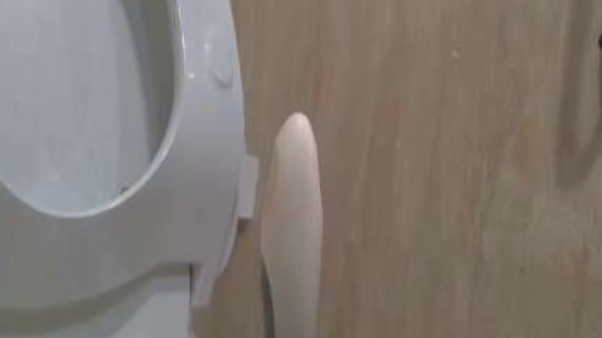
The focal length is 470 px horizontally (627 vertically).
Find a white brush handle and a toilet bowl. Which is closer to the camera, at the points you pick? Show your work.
White brush handle: at (291, 208), depth: about 18.0 cm
Toilet bowl: at (28, 172), depth: about 41.8 cm
Depths: 18.0 < 41.8
Answer: white brush handle
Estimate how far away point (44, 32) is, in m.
0.437
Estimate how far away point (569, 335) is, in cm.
56.7
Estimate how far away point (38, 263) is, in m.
0.374
